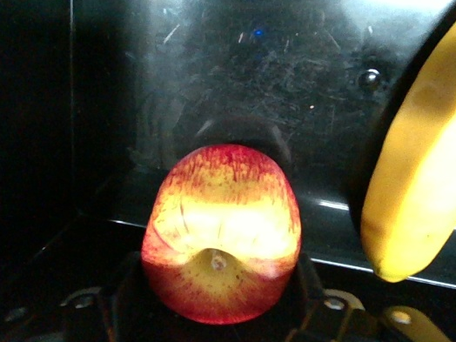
Query: Which sits closer to the frame's right border: the apple at (222,241) or the banana at (452,126)?
Result: the banana
Query: Which would a vertical shutter slit moving right-to-left across the frame expose first, the apple at (222,241) or the banana at (452,126)?
Result: the banana
